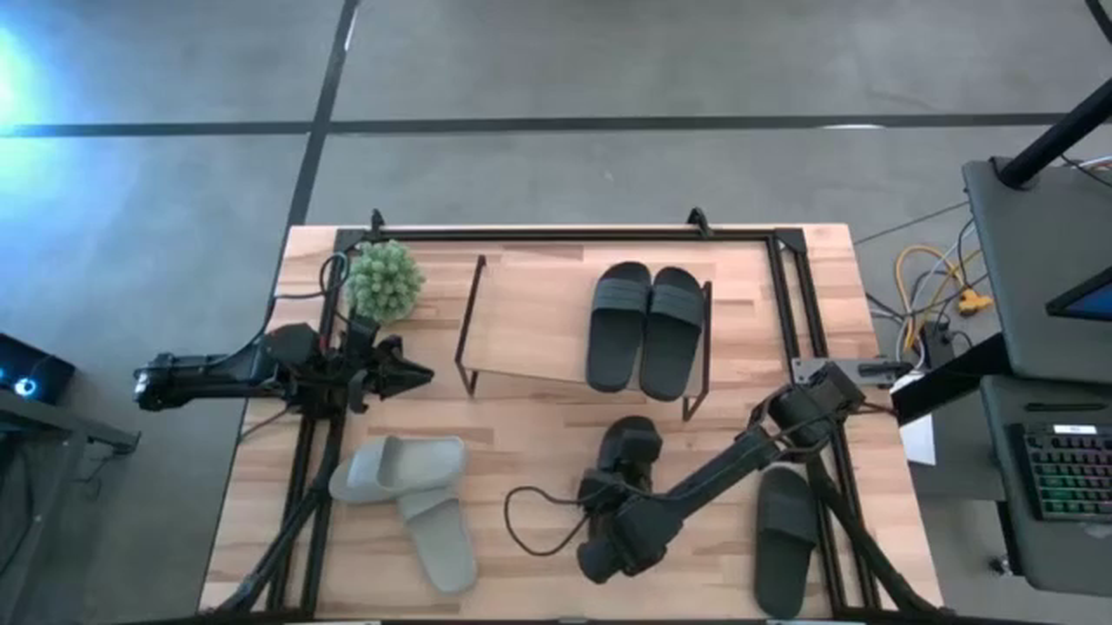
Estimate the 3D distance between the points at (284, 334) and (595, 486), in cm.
50.0
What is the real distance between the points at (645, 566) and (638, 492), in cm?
11.9
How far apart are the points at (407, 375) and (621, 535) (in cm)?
38.8
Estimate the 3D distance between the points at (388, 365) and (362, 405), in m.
0.078
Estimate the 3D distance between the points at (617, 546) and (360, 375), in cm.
42.0
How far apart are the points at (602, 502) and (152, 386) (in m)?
0.727
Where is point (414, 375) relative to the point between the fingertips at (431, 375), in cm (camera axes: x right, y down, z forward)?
-2.3, -0.2, -1.8
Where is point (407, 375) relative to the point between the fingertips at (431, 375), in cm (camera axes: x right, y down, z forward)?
-3.2, -0.2, -2.1
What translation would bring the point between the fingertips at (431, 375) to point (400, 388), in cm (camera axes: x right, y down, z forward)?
-4.4, 1.6, -1.9
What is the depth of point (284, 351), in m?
0.765
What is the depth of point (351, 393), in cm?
77.4
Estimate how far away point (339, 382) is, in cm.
84.4
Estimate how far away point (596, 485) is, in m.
0.825
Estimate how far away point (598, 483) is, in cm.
82.4
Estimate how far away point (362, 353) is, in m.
0.831
